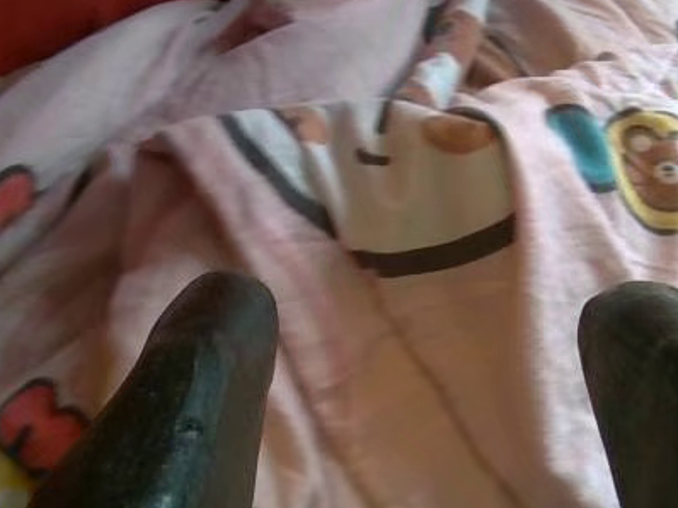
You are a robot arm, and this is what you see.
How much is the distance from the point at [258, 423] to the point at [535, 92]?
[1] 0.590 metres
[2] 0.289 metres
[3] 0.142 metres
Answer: 2
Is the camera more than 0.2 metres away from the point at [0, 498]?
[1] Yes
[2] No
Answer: 1
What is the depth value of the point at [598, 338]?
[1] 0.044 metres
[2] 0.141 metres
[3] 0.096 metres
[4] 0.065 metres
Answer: 3
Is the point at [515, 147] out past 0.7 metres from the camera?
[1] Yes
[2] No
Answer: 2
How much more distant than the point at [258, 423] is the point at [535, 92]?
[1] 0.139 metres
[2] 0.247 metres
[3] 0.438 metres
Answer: 2
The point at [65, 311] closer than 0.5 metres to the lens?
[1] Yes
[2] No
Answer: 1
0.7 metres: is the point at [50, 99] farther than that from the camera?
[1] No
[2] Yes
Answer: 1
